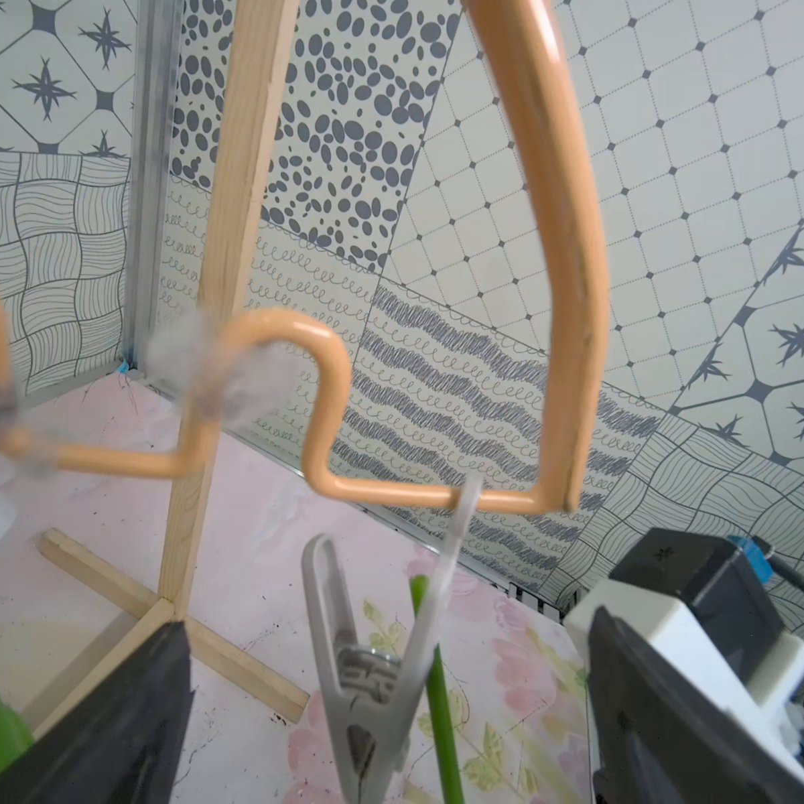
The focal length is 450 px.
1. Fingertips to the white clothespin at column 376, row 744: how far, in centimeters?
About 2.4 cm
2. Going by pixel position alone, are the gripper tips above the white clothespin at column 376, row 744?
Yes
